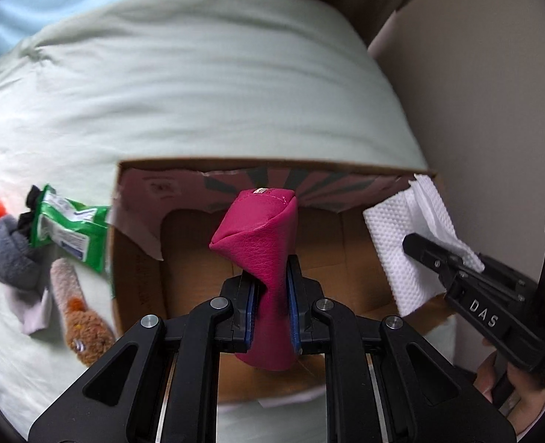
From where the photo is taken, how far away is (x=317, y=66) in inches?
12.85

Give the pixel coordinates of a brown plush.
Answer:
(84,328)

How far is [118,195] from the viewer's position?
12.8 cm

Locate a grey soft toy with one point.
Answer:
(10, 258)

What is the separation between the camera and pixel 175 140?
24.4 centimetres

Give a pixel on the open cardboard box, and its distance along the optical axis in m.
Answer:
(139, 265), 0.155 m

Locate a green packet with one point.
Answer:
(69,232)

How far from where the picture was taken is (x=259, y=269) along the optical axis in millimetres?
89

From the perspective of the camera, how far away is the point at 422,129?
481mm

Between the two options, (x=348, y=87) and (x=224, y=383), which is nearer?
(x=224, y=383)

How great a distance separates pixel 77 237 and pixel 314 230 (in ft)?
0.859

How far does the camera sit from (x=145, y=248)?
0.166 metres

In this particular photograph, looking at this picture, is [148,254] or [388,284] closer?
[148,254]

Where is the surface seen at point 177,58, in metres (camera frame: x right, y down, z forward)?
(-0.150, -0.250, 0.264)

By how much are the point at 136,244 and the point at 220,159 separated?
93mm

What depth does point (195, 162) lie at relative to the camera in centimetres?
14.7

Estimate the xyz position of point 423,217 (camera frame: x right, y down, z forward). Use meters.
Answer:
(0.112, -0.001, 0.143)

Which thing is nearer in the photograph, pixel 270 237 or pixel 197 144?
pixel 270 237

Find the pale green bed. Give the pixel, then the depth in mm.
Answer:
(198,88), 264 mm

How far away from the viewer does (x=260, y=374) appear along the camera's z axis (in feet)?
0.698

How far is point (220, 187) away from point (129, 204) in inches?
2.94

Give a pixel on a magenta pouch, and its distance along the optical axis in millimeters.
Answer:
(261, 243), 86 millimeters

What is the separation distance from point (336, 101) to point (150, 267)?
0.344 metres
